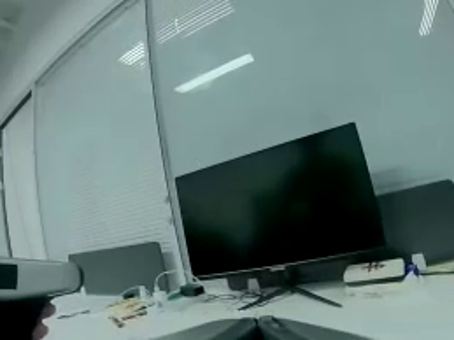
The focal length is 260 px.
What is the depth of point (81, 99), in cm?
140.5
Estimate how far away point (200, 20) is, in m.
1.07
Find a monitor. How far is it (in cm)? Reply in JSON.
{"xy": [298, 200], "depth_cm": 75.0}
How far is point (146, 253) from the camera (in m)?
1.12
